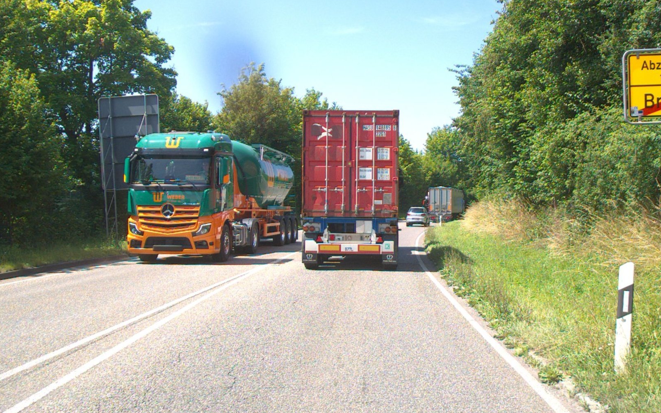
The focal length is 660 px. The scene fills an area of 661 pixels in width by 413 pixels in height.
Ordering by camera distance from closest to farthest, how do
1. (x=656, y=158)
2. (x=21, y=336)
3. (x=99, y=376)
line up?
(x=99, y=376) → (x=21, y=336) → (x=656, y=158)

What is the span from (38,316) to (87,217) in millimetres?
18568

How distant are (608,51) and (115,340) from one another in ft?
40.4

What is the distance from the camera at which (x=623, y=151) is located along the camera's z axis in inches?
528

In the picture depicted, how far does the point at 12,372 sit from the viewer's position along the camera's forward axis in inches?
243

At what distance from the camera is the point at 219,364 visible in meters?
6.46

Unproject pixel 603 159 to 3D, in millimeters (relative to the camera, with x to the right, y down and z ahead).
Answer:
(5902, -968, 14091)

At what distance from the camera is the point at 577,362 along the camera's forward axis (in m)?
5.86

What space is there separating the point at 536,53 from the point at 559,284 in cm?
764

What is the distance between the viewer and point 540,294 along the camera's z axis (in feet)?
35.9

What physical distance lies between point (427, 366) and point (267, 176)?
18.5 m

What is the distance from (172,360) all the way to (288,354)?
1.17 m

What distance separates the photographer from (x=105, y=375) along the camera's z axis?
6049 mm

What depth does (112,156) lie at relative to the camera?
26.8 metres

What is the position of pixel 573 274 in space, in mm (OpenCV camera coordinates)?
(4579, 1227, 12267)

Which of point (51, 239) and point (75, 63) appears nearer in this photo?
point (51, 239)

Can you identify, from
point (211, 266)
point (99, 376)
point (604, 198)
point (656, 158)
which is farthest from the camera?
point (211, 266)

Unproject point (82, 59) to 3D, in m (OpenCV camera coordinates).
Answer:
(-10.44, -5.91, 28.37)

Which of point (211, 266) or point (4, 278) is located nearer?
point (4, 278)

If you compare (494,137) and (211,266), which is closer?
(211,266)

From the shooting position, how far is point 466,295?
37.9 feet

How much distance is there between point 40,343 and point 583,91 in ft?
45.4

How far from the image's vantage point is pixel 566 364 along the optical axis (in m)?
6.09
